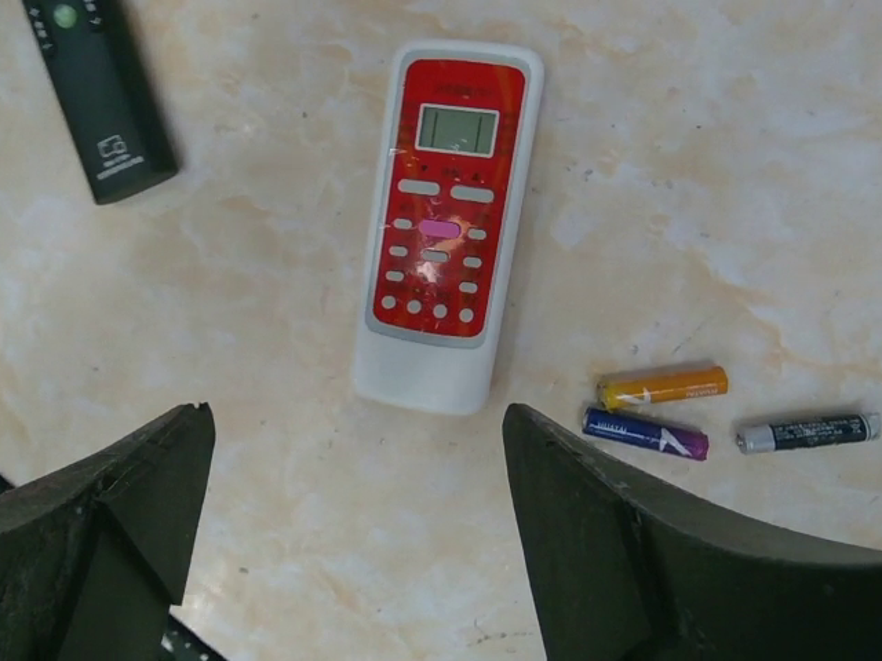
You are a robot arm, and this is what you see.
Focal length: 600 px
[request] To bring the orange battery at pixel [633, 391] into the middle of the view after focusing on the remote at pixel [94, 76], should I tell the operator to pan left or right?
[reply] Right
[request] Which way should I push the remote to get it farther from the orange battery at pixel [633, 391]: left or right, from the camera's view?
[reply] Left
[request] With a gradient filter shading the lower part of the frame, which of the remote or the orange battery at pixel [633, 391] receives heavier shading?
[reply] The orange battery
[request] A curtain is lowered over the photo from its top edge. Which of the remote or the orange battery at pixel [633, 391] gets covered first?
[reply] The remote
